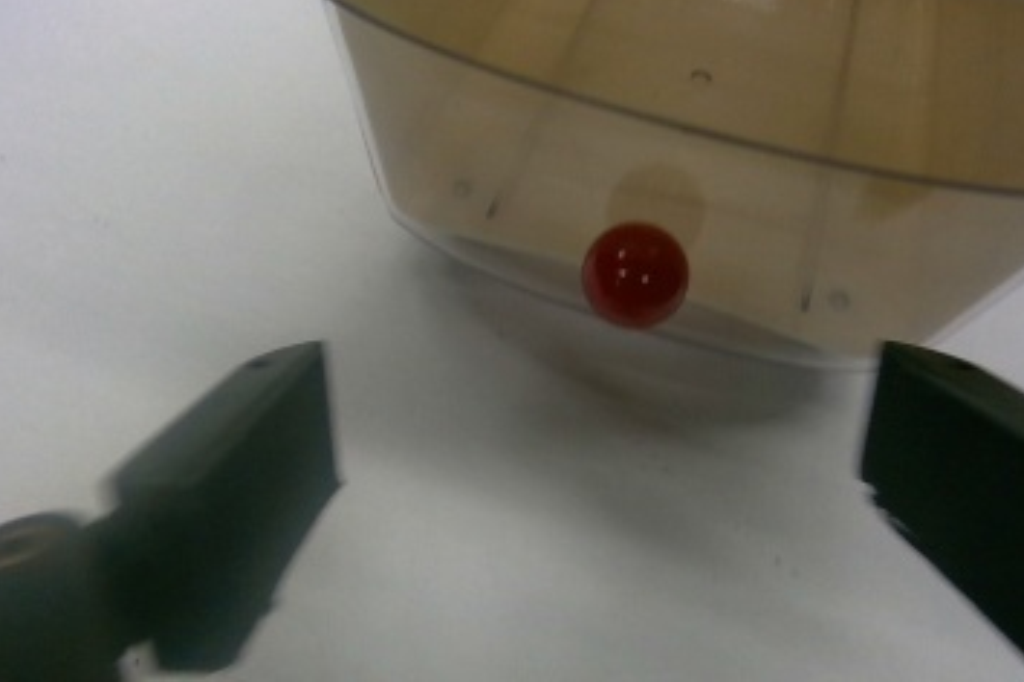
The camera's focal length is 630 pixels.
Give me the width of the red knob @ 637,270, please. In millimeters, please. about 17 millimeters
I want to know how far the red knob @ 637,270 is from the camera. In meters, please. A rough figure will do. about 0.10 meters
